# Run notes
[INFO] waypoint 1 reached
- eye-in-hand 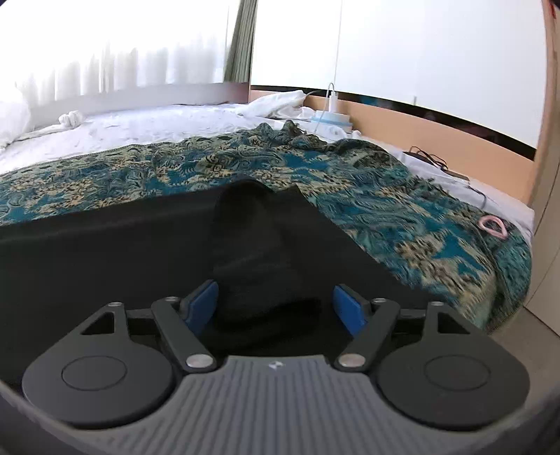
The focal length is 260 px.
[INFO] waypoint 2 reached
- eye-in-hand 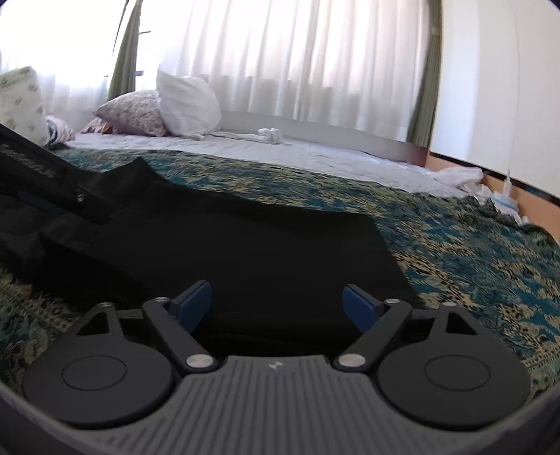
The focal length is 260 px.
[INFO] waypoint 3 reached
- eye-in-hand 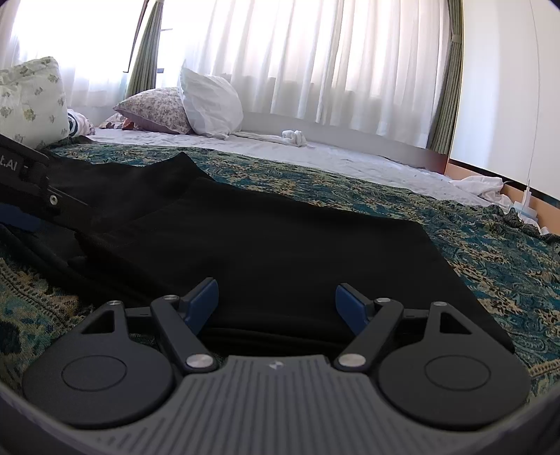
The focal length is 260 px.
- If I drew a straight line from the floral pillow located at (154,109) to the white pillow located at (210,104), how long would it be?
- Roughly 27.2 centimeters.
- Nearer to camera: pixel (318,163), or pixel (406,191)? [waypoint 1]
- Closer: pixel (406,191)
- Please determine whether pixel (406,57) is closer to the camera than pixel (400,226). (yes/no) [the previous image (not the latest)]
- No
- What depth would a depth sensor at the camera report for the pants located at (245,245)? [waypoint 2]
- It's roughly 23.5 centimeters from the lens.
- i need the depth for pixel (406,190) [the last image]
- 63.2 centimeters or so.
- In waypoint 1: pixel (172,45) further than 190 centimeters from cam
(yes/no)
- No
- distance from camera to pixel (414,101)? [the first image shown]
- Its depth is about 63.1 centimeters.
